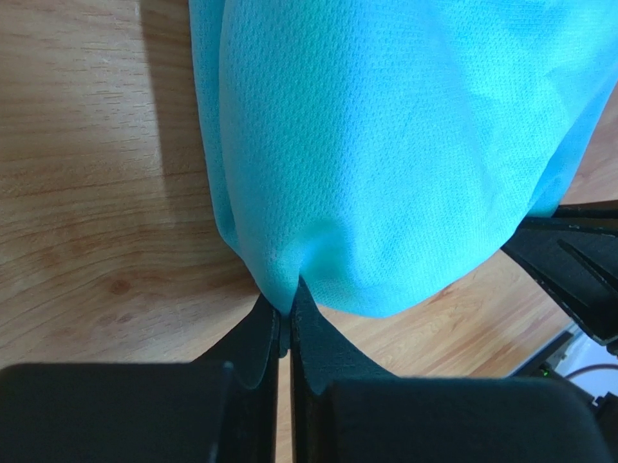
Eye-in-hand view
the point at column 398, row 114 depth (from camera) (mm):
119
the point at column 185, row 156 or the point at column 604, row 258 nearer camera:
point at column 185, row 156
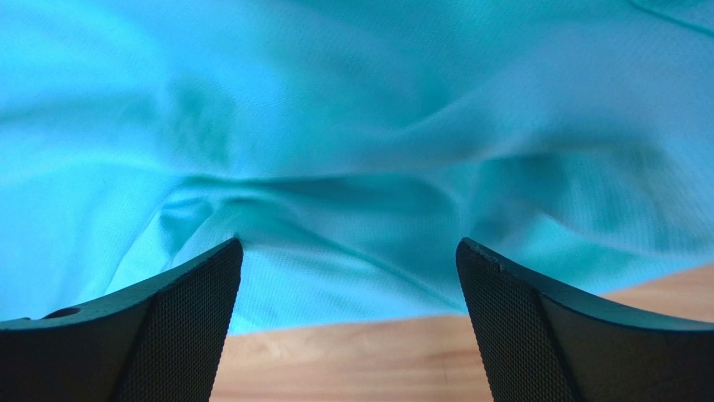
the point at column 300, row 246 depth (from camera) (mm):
177
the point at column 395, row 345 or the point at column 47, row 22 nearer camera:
point at column 47, row 22
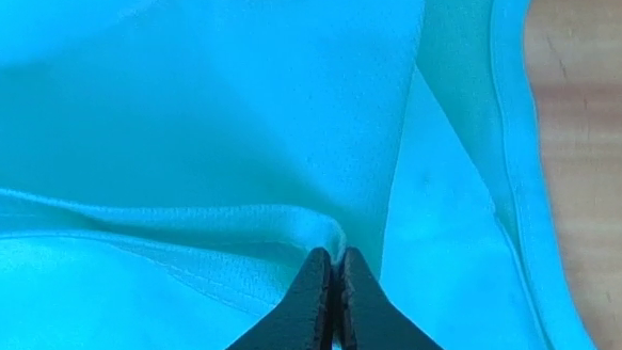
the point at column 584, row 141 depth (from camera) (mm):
245
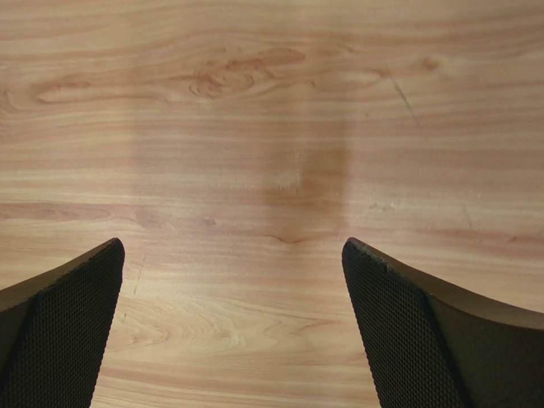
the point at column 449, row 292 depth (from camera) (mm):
96
